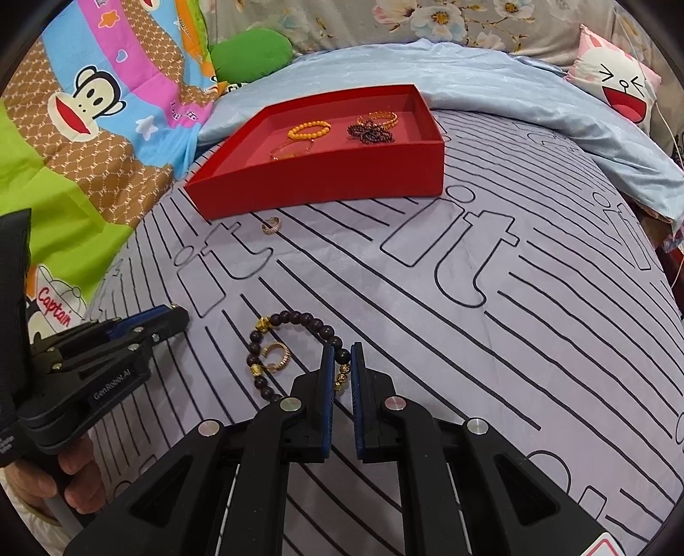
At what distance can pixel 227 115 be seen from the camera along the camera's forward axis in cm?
41.1

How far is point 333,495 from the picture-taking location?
0.329 feet

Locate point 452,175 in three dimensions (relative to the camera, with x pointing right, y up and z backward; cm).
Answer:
(10.2, 10.6, -21.7)

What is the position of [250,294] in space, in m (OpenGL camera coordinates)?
(-0.067, -0.005, -0.183)

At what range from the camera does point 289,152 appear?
1.008 ft

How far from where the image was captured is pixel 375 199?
213mm

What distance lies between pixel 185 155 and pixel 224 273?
38.1cm

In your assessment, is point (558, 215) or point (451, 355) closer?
point (451, 355)

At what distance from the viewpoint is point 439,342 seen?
0.136 metres

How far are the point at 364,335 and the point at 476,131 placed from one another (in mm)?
302

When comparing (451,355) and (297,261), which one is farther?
(297,261)

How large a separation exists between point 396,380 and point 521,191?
0.656 feet

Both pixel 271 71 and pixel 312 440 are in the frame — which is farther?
pixel 271 71

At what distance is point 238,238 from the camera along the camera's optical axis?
0.731 feet

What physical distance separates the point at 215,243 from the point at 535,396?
0.900 feet

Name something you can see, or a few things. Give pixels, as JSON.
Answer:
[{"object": "dark bead bracelet", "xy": [295, 347]}, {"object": "cartoon monkey quilt", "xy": [86, 107]}]

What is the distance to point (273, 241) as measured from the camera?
21.0cm

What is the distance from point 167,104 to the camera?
39.6 centimetres
